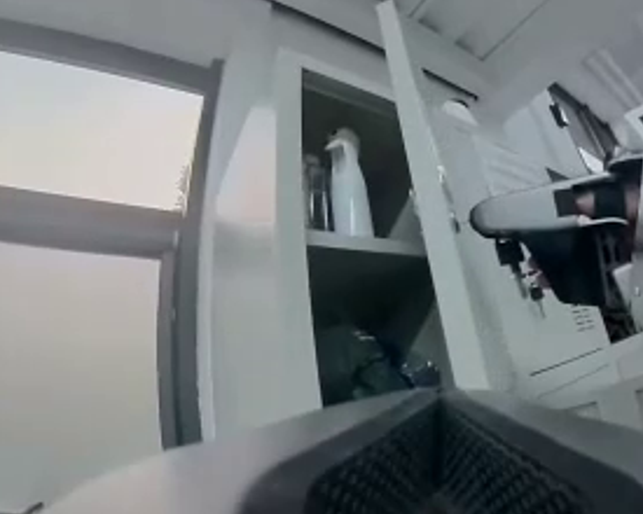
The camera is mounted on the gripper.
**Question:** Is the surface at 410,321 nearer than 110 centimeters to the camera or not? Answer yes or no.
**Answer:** Yes

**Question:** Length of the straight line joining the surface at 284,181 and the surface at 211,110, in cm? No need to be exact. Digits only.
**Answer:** 100

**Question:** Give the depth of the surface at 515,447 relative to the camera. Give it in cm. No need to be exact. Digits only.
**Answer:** 7

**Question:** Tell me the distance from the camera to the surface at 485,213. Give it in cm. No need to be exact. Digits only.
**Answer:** 23

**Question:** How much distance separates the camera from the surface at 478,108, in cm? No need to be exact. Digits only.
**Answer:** 155

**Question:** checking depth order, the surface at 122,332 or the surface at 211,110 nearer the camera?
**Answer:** surface at 122,332

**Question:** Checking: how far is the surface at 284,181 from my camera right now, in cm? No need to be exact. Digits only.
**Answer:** 35

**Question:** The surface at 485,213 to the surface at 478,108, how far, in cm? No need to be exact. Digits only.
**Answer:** 163

